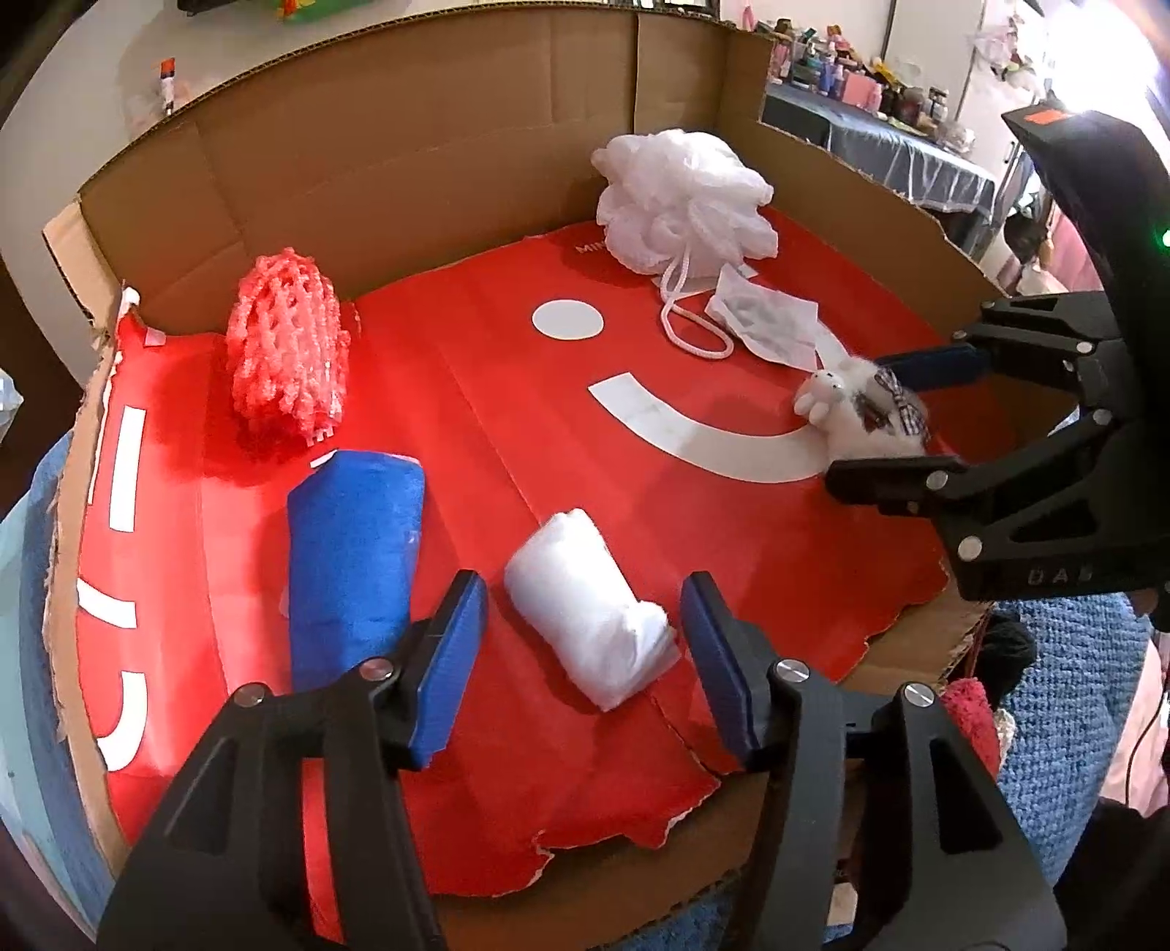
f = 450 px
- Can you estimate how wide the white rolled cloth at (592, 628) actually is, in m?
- About 0.025 m
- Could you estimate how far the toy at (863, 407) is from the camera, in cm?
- About 15.4 cm
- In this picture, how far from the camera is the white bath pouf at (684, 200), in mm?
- About 181 mm
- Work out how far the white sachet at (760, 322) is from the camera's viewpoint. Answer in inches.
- About 7.3 in
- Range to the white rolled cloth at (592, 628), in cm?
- About 10.2 cm
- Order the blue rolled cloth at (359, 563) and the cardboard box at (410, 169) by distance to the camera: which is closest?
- The blue rolled cloth
